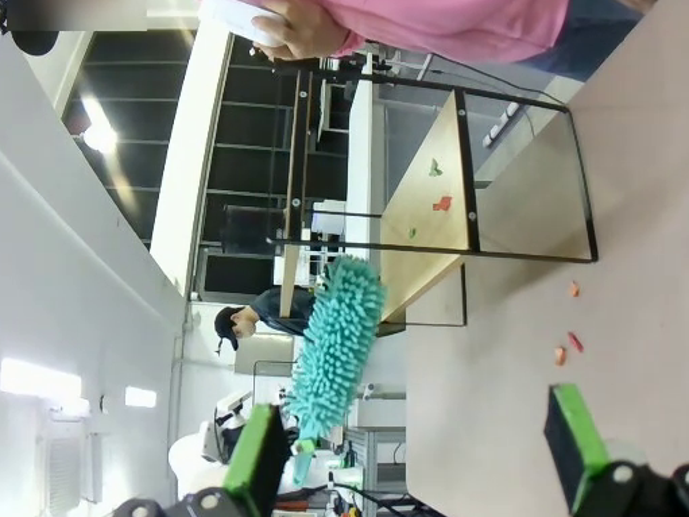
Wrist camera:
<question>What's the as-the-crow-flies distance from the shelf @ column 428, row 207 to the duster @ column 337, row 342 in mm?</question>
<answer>219 millimeters.</answer>
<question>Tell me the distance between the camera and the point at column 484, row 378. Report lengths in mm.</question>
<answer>817 millimeters.</answer>
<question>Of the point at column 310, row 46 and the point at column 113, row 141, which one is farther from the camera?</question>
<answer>The point at column 113, row 141.</answer>
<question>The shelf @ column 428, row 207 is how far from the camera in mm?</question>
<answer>613 millimeters.</answer>
